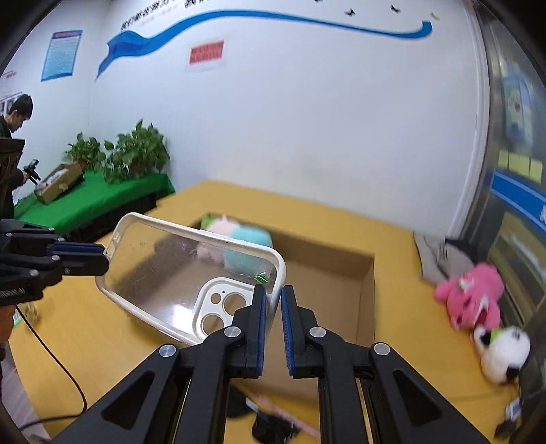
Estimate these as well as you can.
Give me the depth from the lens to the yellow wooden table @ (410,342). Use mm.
332mm
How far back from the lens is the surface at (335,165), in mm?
846mm
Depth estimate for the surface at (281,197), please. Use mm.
968mm
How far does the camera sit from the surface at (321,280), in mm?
488mm
